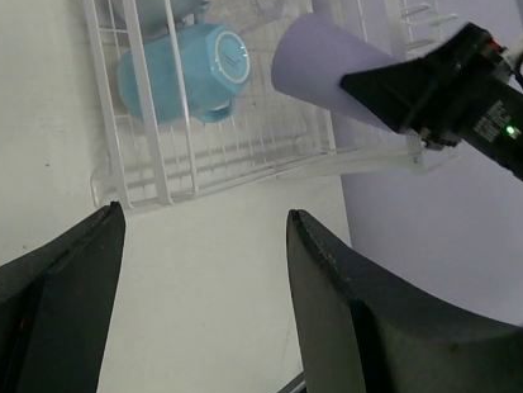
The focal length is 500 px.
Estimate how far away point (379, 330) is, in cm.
6.5
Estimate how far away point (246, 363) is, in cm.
63.6
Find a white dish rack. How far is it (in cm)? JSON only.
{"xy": [280, 136], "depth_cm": 75.8}
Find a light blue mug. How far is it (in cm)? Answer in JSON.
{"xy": [215, 61], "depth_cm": 41.7}
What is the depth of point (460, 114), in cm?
39.5
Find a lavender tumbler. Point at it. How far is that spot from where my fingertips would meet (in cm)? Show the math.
Where the fingertips would meet: pixel (203, 218), depth ≈ 14.9 cm
Lavender tumbler: pixel (317, 51), depth ≈ 47.7 cm
Ahead = object depth - fingertip depth = 47.7 - 14.9 = 32.8 cm
Right of the fingertips ≈ 9.6 cm
Down from the fingertips ≈ -12.1 cm
Total distance = √(ahead² + right² + down²) = √(32.8² + 9.6² + (-12.1)²) = 36.3 cm
